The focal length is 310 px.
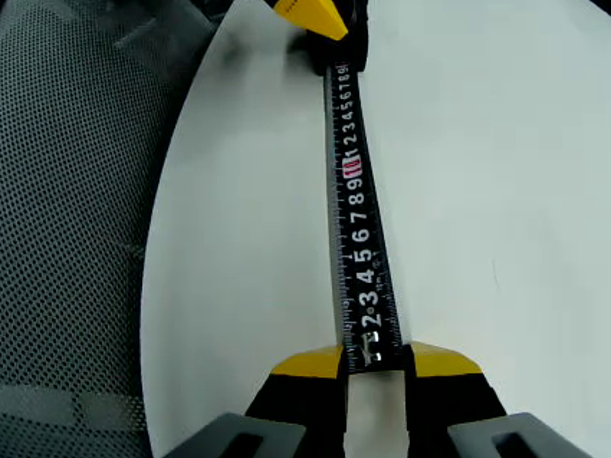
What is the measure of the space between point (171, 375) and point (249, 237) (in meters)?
0.090

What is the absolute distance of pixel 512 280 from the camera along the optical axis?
0.396 ft

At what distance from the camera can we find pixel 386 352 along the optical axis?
0.370ft

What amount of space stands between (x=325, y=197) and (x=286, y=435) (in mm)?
124

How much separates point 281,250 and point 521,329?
12.5 centimetres

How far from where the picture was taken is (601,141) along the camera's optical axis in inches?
5.23

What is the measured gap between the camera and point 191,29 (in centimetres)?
27.4

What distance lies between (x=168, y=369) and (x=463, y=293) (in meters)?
0.157

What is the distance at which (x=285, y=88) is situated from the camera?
0.696 feet

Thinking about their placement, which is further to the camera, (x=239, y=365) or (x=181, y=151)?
(x=181, y=151)

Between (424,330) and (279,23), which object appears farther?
(279,23)

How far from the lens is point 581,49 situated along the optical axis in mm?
173

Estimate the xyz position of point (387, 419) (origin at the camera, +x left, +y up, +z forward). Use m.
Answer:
(-0.031, -0.084, 0.111)

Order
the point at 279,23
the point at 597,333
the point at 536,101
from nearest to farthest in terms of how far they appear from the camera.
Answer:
1. the point at 597,333
2. the point at 536,101
3. the point at 279,23

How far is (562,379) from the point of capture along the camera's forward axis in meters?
0.093

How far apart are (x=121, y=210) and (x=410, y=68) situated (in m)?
0.241

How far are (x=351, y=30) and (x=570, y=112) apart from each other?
0.567 ft

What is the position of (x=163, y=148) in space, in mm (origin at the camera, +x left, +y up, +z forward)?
(128, 66, 242)

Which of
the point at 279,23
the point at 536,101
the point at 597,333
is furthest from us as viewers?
the point at 279,23

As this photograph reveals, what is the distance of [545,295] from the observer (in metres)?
0.113

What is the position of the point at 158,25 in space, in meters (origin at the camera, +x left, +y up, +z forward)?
(0.163, 0.198, 0.235)

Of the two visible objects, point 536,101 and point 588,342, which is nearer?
point 588,342

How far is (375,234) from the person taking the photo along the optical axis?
0.451 feet
